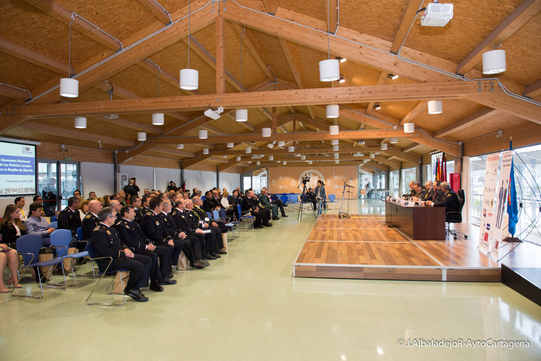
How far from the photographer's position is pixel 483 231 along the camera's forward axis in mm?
5738

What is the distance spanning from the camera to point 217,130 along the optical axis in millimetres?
14562

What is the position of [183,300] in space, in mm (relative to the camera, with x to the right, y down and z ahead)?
(-1035, 1430, 4012)

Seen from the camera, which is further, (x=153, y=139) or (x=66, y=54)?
(x=153, y=139)

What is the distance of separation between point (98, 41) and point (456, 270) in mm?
7239

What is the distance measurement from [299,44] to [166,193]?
5010 millimetres

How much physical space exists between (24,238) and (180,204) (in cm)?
229

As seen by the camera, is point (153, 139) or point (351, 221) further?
point (153, 139)

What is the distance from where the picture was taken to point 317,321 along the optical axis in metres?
3.36

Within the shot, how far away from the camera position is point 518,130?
7.60 metres

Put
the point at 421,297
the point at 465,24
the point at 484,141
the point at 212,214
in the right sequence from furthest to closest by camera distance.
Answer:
the point at 484,141, the point at 212,214, the point at 465,24, the point at 421,297

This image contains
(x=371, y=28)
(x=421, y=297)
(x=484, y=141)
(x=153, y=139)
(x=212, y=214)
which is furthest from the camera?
(x=153, y=139)

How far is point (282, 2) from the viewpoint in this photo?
6.27 metres

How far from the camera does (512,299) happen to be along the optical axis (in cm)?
389

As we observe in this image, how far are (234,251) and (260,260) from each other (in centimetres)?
101

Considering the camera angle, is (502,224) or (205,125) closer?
(502,224)

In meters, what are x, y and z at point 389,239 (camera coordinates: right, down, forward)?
(2.45, 1.22, 6.93)

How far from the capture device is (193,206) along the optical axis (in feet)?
21.2

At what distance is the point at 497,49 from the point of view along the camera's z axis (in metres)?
4.92

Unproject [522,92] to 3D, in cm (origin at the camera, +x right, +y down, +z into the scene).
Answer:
(422, -148, 564)

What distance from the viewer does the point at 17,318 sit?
137 inches

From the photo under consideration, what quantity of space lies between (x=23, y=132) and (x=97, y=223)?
6.72 meters

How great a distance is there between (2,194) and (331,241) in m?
7.83
